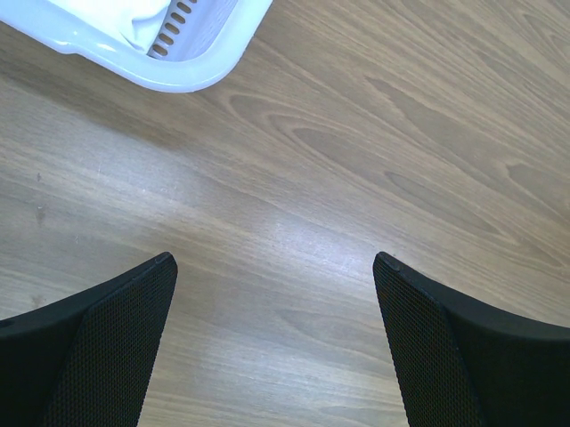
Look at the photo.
[request] When you look at this picture and think about how far things are from the camera, which would you say is nearer, the spot at pixel <368, 149> or the spot at pixel <500, 190>? Use a full sentence.
[reply] The nearer to the camera, of the spot at pixel <368, 149> and the spot at pixel <500, 190>, is the spot at pixel <368, 149>.
[request] Camera distance of the spot at pixel <276, 89> in centimetres? No need to be exact. Use a full sentence.
[reply] The photo places the spot at pixel <276, 89> at a depth of 29 centimeters.
[request] Guess how far the spot at pixel <459, 301> is from the lens. Give it in centimetres. No need to be exact. Use a full sentence.
[reply] The spot at pixel <459, 301> appears at a camera distance of 9 centimeters.
[request] What is the distance between the camera and the spot at pixel <489, 55> in centimetres? No need to be exact. Use a full sentence.
[reply] Looking through the camera, the spot at pixel <489, 55> is about 37 centimeters away.
